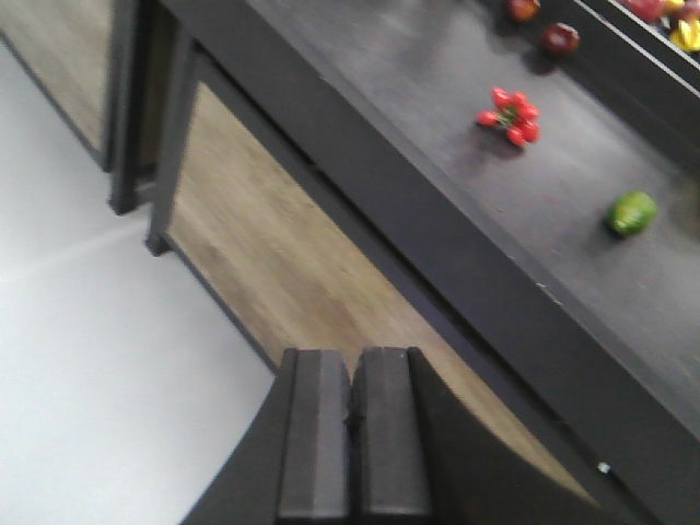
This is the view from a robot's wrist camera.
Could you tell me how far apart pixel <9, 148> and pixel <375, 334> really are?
~101.2 cm
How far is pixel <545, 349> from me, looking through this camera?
~53.1 cm
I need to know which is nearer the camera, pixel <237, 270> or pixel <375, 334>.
Pixel <375, 334>
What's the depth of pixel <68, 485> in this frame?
~91.5 cm
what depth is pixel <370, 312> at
~79.4 cm
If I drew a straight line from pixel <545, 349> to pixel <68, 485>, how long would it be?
~82.7 cm
